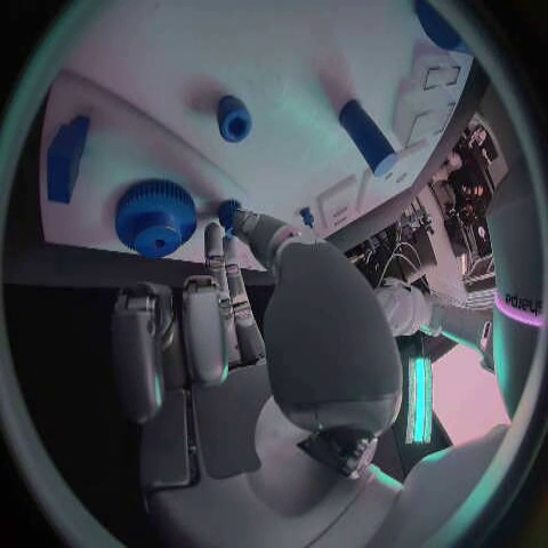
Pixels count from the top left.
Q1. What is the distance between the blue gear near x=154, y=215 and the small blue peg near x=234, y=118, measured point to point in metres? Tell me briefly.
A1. That's roughly 0.071 m.

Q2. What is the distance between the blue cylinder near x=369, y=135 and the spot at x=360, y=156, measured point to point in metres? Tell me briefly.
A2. That's roughly 0.081 m.

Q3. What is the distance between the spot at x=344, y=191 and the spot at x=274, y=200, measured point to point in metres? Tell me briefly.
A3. That's roughly 0.094 m.

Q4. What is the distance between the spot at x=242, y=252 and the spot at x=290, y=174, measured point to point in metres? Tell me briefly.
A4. That's roughly 0.130 m.

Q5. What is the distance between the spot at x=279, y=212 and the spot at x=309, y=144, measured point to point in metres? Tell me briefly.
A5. That's roughly 0.086 m.

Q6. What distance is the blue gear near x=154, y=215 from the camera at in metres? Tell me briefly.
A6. The depth is 0.083 m.

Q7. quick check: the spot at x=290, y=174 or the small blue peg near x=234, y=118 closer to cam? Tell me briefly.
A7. The small blue peg near x=234, y=118, I think.

